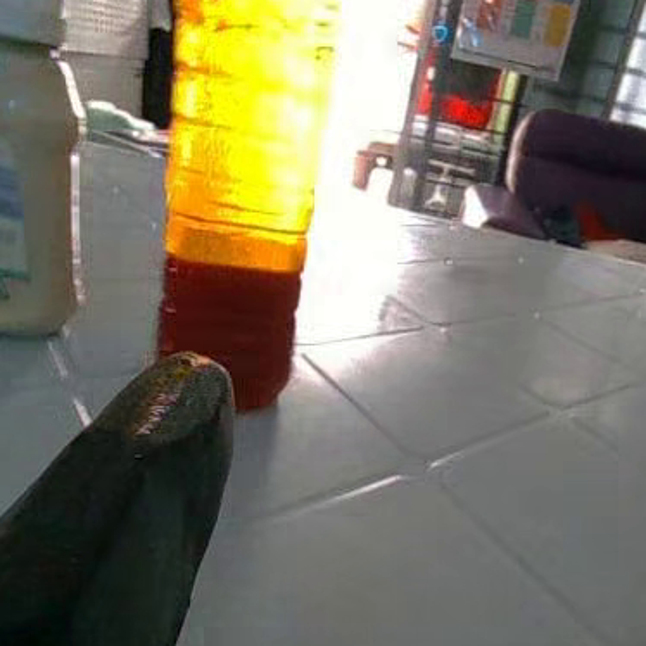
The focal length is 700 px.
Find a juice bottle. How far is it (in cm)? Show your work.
Location: (240, 154)
Edges: (167, 181), (315, 189)
Apparent size = √((315 - 167)² + (189 - 181)²) = 148 px
Actual size ≈ 5.3 cm
Distance from the camera = focal length · actual size / apparent size = 700 · 5.3 / 148 = 25.1 cm
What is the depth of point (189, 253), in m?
0.26
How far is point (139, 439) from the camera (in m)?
0.07
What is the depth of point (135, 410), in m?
0.08
